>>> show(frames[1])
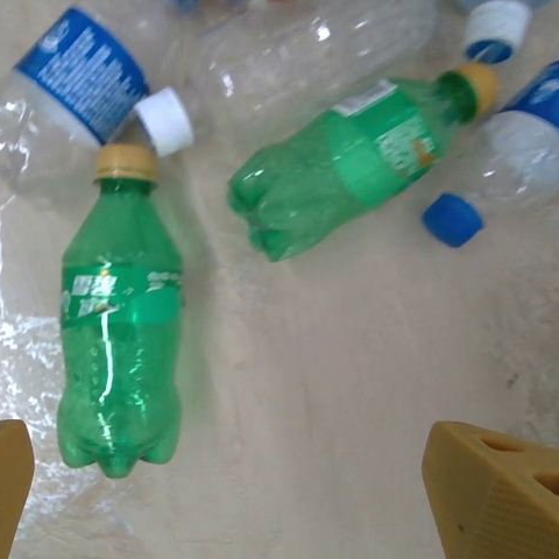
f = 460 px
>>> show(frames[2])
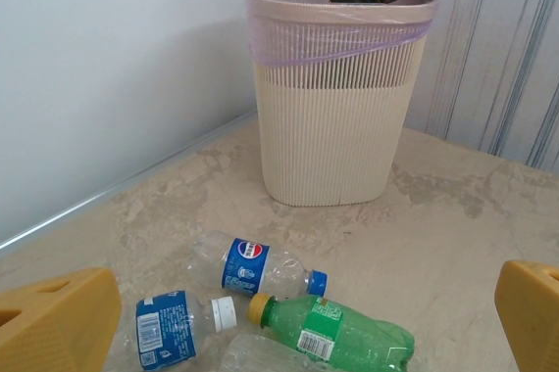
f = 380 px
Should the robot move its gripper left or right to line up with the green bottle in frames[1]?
left
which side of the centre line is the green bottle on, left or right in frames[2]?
right
